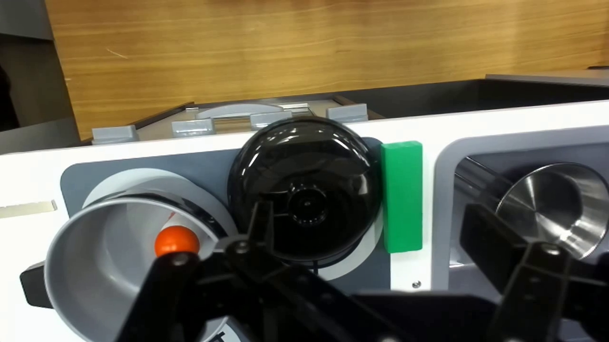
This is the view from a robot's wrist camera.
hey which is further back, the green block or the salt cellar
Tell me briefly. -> The green block.
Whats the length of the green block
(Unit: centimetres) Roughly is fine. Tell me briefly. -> 9 cm.
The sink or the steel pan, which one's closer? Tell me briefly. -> The sink is in front.
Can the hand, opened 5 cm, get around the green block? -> yes
